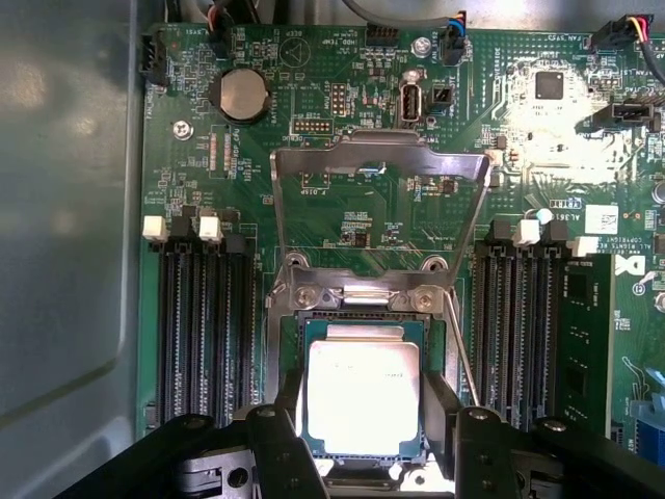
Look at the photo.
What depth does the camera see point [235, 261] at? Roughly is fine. 16 cm
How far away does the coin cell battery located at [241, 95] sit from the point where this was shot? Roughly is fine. 16 cm
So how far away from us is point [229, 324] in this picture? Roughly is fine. 16 cm
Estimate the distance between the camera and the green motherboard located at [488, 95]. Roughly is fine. 16 cm
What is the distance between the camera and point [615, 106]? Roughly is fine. 15 cm
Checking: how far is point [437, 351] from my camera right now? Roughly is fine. 16 cm
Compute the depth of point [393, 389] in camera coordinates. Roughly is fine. 16 cm
